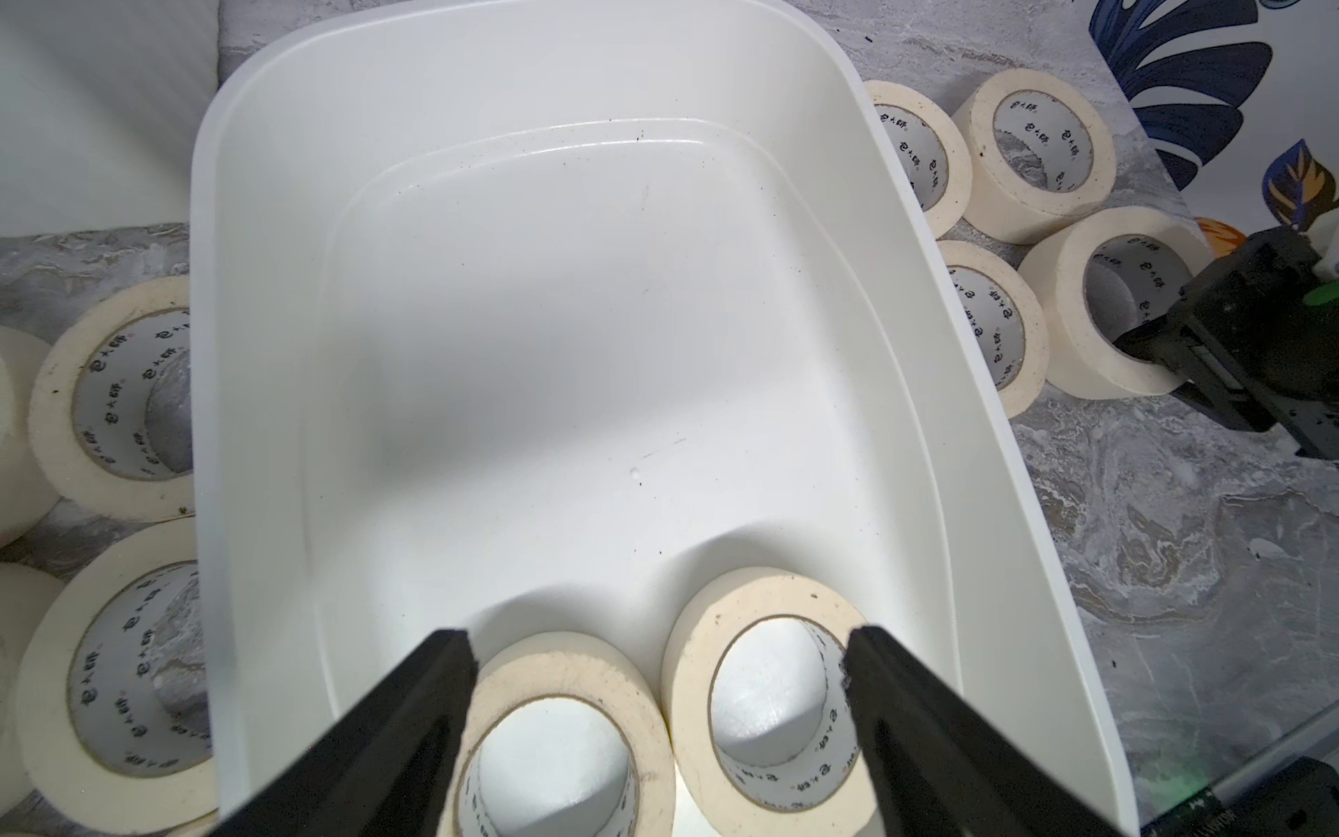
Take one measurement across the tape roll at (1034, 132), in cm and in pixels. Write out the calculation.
Physical span ≈ 12.2 cm
Edge pixels: (1026, 70), (1045, 236)
Span in the image = sqrt((1045 - 1026)^2 + (236 - 70)^2) = 167 px
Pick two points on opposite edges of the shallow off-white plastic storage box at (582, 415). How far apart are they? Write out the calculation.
Physical span ≈ 34.0 cm
Edge pixels: (194, 415), (1003, 415)
Span in the image = 1003 - 194 = 809 px
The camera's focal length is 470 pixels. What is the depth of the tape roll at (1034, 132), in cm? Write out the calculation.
Distance from the camera = focal length * physical span / span in the image = 470 * 12.2 / 167 = 34.3 cm
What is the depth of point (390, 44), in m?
0.235
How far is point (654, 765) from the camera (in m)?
0.216
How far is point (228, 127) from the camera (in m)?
0.203
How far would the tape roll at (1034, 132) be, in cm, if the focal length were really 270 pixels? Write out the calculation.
Distance from the camera = focal length * physical span / span in the image = 270 * 12.2 / 167 = 19.7 cm
